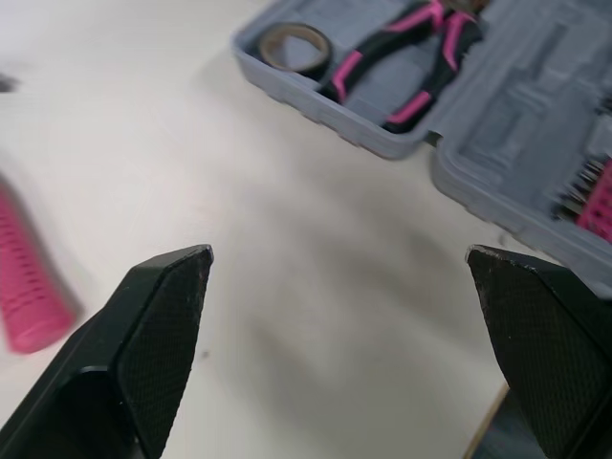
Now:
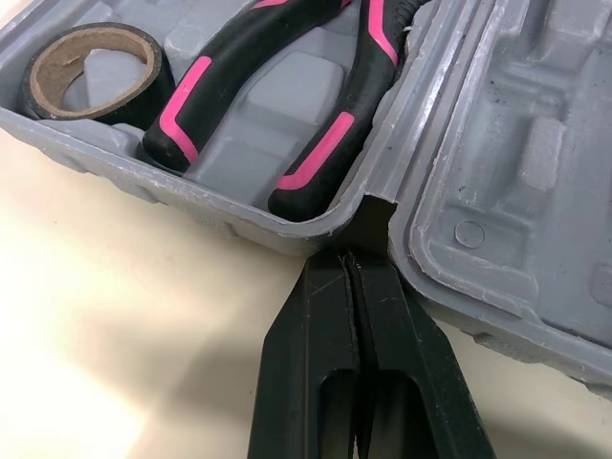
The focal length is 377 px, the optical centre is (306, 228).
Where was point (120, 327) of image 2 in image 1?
[212, 113]
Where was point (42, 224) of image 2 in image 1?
[188, 66]
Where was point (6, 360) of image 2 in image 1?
[162, 114]
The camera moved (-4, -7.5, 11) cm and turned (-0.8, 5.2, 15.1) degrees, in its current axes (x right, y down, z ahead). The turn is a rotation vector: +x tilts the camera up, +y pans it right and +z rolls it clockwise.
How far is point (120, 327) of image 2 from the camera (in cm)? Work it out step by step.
Match in image 1: (212, 113)
Lens distortion: small
Corrected for the turn = (212, 113) rotated by (0.8, -5.2, -15.1) degrees = (146, 138)
Disparity in y = 138 - 327 = -189 px
Pixels from centre = 138 - 228 = -90 px
Depth = (focal length * move down - pixels from centre * move ahead) / disparity = (377 * (-7.5) - (-90) * 11) / (-189) = (-2827.5 - (-990)) / (-189) = -1837.5 / (-189) = 9.7 cm
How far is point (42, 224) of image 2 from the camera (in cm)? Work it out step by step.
Match in image 1: (188, 66)
Lens distortion: small
Corrected for the turn = (188, 66) rotated by (0.8, -5.2, -15.1) degrees = (108, 96)
Disparity in y = 96 - 224 = -128 px
Pixels from centre = 96 - 228 = -132 px
Depth = (focal length * move down - pixels from centre * move ahead) / disparity = (377 * (-7.5) - (-132) * 11) / (-128) = (-2827.5 - (-1452)) / (-128) = -1375.5 / (-128) = 10.7 cm
